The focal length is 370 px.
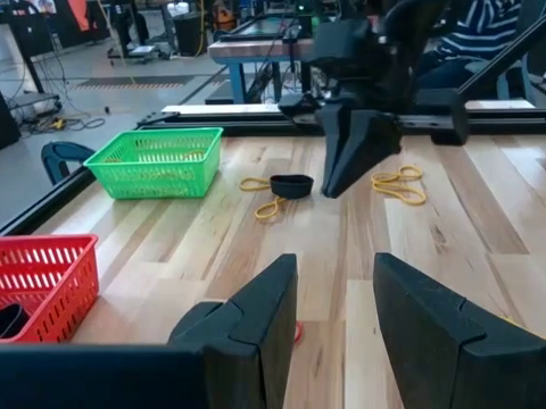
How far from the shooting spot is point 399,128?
0.31 metres

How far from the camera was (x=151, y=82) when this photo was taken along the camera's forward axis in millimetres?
4516

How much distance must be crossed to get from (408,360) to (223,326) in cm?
4.2

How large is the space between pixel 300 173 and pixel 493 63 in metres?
0.34

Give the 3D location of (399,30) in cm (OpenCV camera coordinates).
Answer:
(11.0, -15.1, 30.9)

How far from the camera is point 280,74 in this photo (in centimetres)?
277.2

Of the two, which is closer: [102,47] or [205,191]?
[205,191]

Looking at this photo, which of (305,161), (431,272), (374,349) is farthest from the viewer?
(305,161)

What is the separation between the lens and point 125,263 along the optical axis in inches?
15.14

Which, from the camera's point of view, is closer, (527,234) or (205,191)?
(527,234)

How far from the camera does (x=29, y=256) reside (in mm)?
342

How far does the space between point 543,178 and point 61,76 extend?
5464 millimetres

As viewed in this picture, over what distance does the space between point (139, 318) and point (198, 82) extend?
14.350 feet

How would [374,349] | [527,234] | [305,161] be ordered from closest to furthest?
[374,349] < [527,234] < [305,161]

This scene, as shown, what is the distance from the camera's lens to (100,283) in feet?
1.19

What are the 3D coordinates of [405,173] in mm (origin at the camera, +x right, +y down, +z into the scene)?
(181, -43, 490)

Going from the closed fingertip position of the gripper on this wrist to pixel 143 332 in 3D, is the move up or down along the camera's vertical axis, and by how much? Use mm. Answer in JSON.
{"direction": "down", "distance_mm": 84}

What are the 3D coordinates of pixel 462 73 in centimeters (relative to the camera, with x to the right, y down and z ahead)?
(77.5, -53.8, 143.9)

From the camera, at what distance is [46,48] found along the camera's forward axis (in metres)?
4.31

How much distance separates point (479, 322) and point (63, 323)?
309 millimetres

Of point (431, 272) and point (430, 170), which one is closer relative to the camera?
point (431, 272)

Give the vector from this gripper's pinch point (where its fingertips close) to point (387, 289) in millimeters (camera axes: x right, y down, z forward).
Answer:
(9, 1, -18)

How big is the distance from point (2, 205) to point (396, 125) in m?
2.76

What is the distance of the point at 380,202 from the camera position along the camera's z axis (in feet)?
1.42

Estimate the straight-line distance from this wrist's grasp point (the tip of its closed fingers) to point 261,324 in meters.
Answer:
0.05

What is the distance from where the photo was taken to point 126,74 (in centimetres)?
494.3

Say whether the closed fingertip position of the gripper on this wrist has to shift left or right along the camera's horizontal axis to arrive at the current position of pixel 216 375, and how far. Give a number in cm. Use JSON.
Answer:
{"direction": "left", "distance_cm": 2.6}
